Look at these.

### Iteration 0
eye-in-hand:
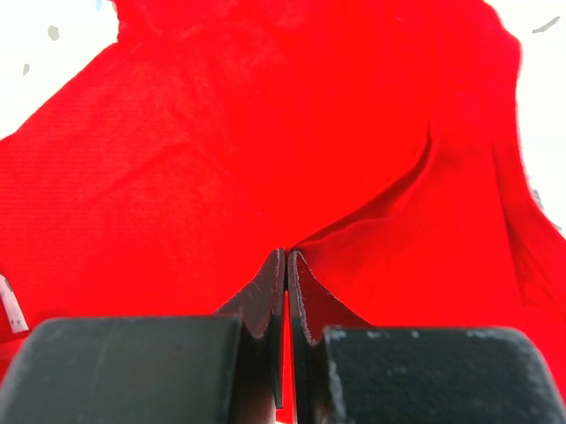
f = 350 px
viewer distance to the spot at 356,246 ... 10.2 inches

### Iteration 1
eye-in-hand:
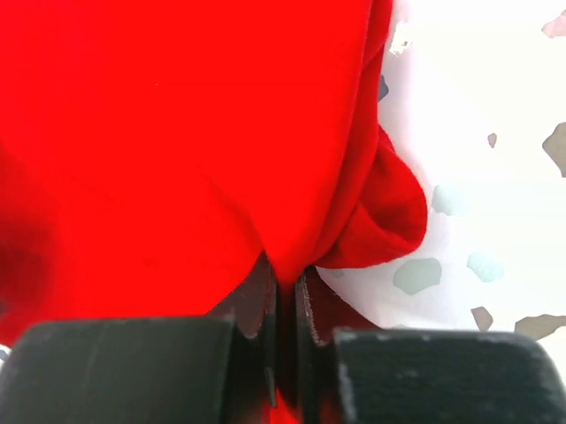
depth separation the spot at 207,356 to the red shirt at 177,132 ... 4.5 inches
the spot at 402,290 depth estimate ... 5.9 inches
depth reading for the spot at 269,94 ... 5.1 inches
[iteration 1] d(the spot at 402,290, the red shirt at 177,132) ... 4.7 inches
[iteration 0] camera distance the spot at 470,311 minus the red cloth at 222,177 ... -2.2 inches
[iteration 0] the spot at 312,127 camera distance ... 9.6 inches
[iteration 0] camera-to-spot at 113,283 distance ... 14.5 inches
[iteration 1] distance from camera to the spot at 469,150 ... 4.8 inches
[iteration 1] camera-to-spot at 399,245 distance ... 4.9 inches
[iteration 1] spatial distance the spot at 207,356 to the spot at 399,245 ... 3.9 inches
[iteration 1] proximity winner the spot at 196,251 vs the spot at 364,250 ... The spot at 364,250
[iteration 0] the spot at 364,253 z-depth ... 10.2 inches
